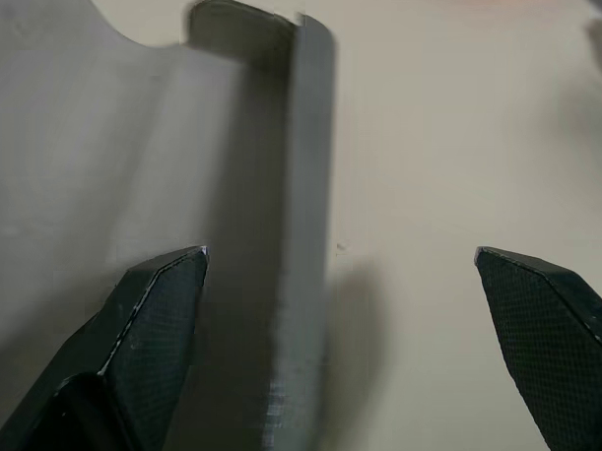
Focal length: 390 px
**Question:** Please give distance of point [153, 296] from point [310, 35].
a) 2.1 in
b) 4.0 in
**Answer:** b

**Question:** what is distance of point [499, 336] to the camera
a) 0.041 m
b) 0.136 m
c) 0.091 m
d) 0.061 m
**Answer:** c

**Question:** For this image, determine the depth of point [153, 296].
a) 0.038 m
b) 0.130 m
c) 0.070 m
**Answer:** c

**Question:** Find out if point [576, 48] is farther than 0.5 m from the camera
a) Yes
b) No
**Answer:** b

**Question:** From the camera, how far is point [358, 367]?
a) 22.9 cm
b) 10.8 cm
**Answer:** b

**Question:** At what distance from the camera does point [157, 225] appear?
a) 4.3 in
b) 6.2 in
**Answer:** a

